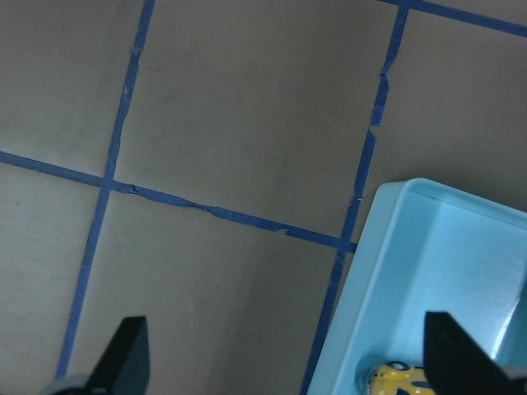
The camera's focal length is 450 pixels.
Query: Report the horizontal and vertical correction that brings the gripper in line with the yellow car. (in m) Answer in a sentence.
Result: Shift it 0.122 metres right and 0.162 metres down.
